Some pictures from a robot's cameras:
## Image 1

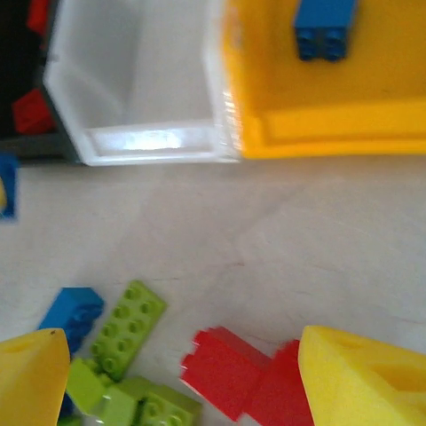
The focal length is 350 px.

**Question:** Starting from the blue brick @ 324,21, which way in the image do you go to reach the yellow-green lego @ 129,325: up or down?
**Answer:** Down.

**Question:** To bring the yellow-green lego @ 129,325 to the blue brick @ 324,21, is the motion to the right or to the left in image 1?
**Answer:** Right.

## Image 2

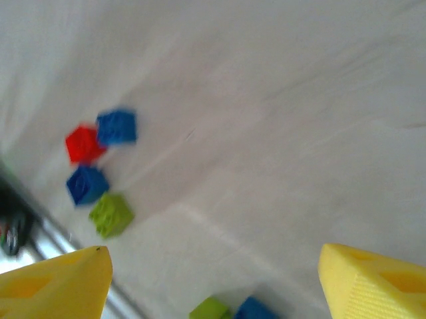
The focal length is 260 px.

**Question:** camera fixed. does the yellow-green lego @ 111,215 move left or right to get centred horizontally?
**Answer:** Right.

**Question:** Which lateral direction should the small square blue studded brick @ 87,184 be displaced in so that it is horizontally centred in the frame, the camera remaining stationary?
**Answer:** Right.

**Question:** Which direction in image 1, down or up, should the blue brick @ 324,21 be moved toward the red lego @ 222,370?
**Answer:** Down.

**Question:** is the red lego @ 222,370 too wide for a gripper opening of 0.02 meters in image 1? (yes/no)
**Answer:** Yes.

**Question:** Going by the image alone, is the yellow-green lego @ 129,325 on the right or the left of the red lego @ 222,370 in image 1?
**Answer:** Left.

